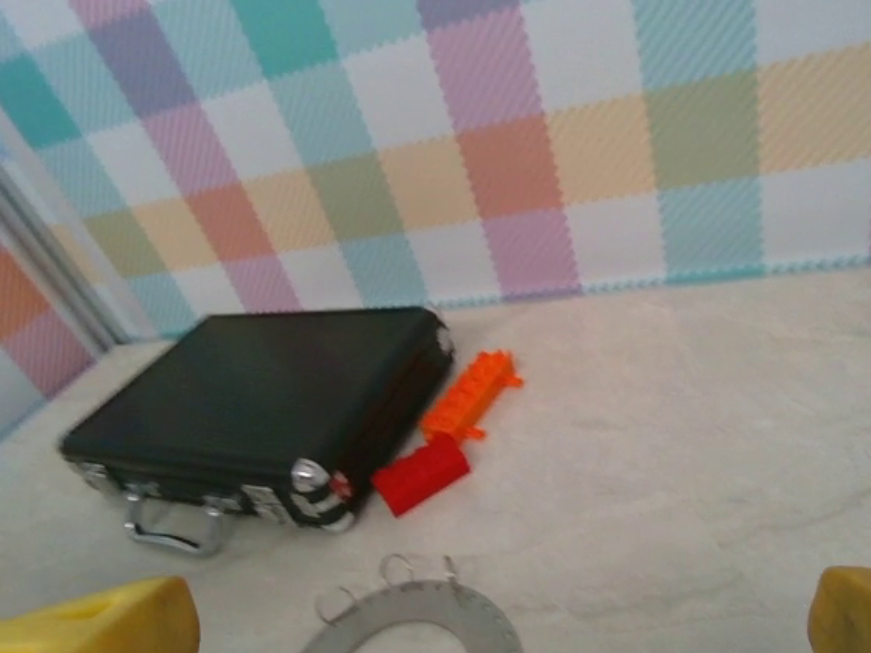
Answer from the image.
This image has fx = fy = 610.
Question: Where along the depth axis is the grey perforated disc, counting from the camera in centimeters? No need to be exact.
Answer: Approx. 36 cm

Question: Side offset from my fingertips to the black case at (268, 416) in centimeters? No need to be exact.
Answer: 17 cm left

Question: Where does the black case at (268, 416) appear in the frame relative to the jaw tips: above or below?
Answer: Above

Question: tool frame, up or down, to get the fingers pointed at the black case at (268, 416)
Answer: Down

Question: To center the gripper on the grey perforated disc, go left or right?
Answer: Left

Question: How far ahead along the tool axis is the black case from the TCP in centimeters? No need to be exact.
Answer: Approx. 33 cm

